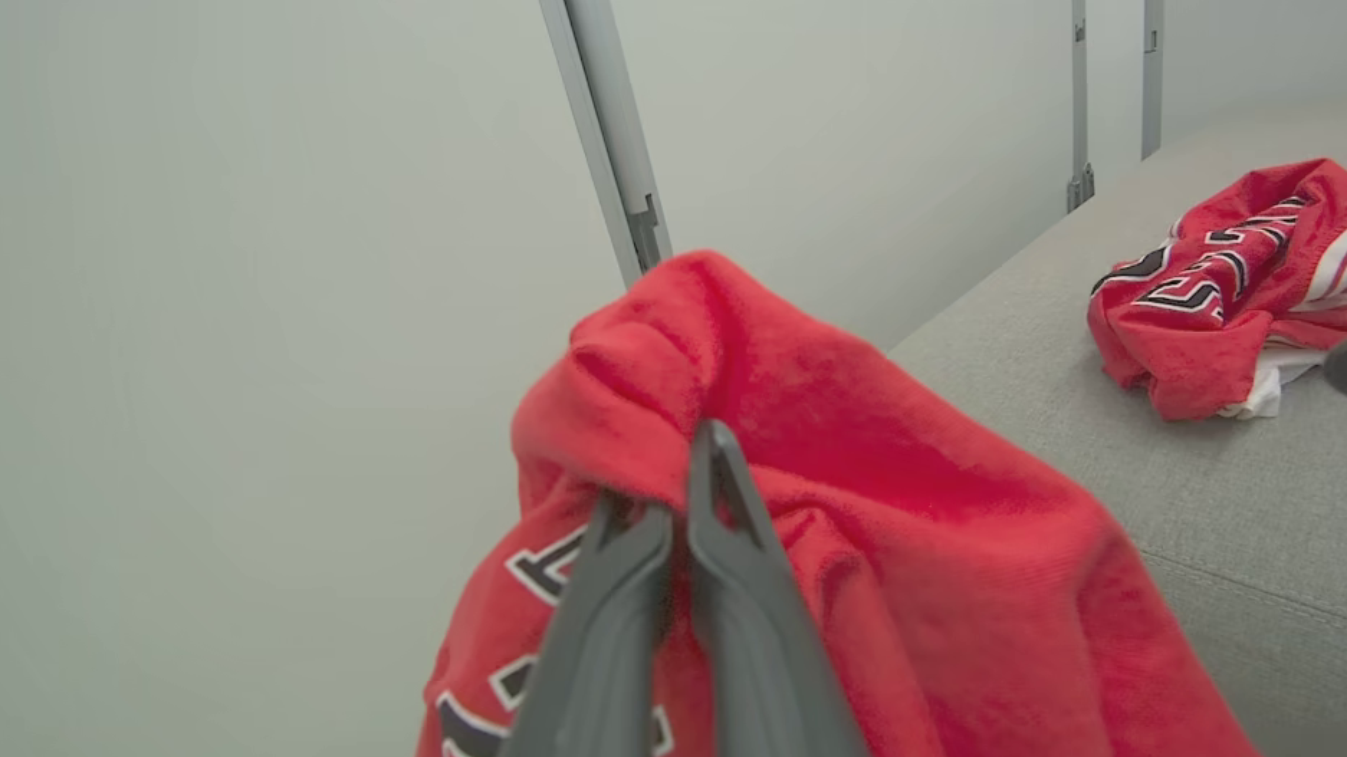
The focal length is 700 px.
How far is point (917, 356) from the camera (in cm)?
60.5
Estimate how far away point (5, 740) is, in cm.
43.9
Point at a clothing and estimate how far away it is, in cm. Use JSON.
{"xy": [1216, 318], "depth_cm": 39.5}
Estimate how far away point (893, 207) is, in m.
1.031
